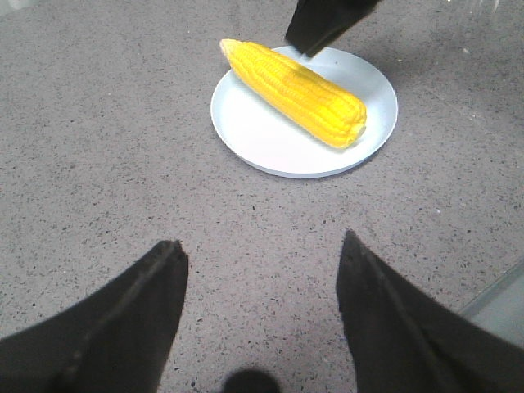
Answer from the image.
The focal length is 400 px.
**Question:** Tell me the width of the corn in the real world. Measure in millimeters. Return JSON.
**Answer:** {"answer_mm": 47}

